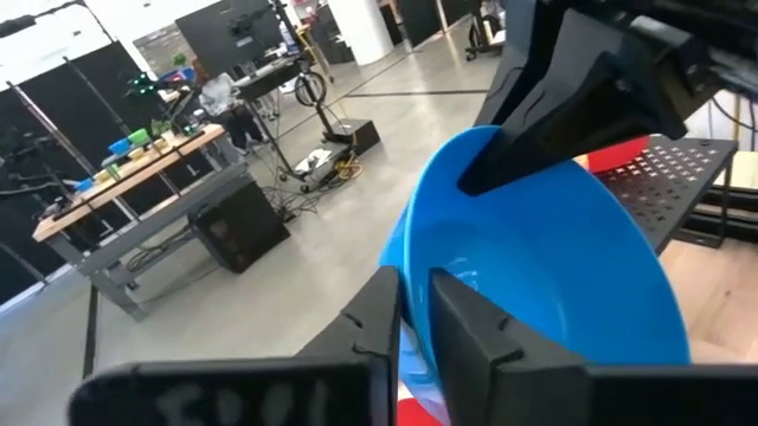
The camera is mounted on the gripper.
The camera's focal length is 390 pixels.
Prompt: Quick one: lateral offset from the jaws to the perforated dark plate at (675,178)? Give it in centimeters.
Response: right 27 cm

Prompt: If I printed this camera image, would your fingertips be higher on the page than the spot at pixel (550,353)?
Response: yes

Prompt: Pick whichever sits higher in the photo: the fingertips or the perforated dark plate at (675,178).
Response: the perforated dark plate at (675,178)

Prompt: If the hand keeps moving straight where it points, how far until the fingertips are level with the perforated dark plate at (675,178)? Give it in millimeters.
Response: 261 mm

